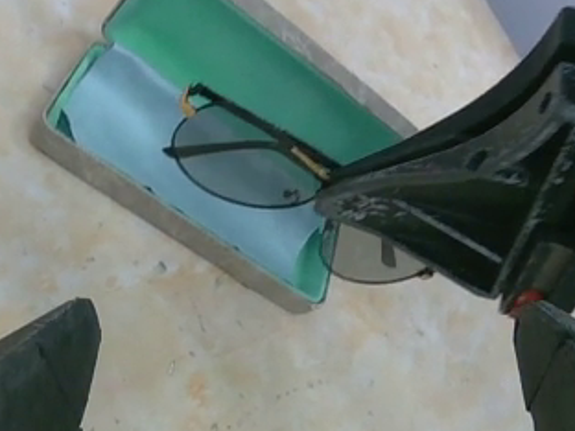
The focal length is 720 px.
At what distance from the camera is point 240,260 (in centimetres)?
34.4

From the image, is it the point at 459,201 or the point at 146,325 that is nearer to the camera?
the point at 459,201

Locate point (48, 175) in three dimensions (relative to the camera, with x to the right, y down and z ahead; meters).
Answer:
(-0.103, -0.017, 0.314)

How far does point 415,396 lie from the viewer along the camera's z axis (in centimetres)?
39.9

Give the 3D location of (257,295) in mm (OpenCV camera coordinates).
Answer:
(-15, 40, 359)

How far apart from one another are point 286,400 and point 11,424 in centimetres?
24.3

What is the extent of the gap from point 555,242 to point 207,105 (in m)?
0.14

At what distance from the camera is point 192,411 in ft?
1.01

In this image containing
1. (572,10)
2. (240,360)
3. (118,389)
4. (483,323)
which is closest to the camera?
(572,10)

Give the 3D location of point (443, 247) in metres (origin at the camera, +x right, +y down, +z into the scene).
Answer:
(0.060, 0.012, 0.274)

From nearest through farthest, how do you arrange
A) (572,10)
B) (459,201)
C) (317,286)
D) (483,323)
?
(572,10) < (459,201) < (317,286) < (483,323)

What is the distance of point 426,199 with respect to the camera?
265 millimetres

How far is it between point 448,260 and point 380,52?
0.30 metres

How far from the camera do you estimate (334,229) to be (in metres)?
0.33

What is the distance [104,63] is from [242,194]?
0.09m

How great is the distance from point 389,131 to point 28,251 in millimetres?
172

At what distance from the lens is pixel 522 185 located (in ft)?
0.76

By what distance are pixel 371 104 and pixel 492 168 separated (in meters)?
0.12

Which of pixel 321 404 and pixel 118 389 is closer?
pixel 118 389

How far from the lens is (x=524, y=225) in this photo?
0.24 metres

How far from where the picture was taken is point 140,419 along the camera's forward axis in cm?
29.1

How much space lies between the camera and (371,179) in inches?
10.64

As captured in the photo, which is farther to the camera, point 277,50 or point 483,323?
point 483,323
